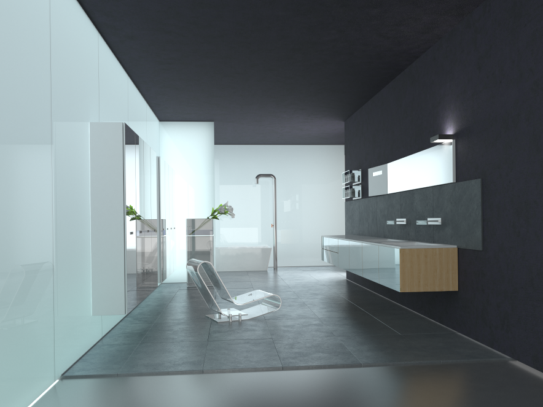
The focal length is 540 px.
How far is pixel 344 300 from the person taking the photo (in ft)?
31.2

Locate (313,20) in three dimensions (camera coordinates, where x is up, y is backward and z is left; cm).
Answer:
(217, -652, -50)

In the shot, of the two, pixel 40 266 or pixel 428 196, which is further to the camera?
pixel 428 196

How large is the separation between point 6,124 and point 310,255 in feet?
44.1

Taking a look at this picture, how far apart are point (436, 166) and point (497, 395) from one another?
3588 millimetres

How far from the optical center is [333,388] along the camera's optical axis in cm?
456

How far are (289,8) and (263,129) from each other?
26.4ft

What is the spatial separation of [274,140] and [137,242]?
9.40 metres

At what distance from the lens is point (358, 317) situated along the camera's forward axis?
25.8 ft

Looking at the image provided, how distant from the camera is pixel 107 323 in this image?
7047 mm

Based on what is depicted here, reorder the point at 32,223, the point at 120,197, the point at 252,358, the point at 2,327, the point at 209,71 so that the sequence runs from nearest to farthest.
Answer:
the point at 2,327 → the point at 32,223 → the point at 252,358 → the point at 120,197 → the point at 209,71

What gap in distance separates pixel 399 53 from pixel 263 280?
22.6ft

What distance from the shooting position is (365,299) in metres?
9.55

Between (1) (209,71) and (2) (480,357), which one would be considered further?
(1) (209,71)

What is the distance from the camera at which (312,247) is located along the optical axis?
55.3 ft

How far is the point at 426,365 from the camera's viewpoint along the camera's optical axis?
524cm

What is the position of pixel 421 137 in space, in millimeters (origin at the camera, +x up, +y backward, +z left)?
(954, -7906, -2184)

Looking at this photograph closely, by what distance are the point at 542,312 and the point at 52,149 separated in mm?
4661

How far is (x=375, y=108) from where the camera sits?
1041cm

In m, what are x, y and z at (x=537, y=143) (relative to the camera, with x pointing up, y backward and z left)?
(0.55, -4.94, -2.43)

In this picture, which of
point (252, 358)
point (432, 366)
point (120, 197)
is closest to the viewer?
point (432, 366)

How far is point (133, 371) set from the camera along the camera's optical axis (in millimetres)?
5171

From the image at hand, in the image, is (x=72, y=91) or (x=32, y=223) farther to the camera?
(x=72, y=91)
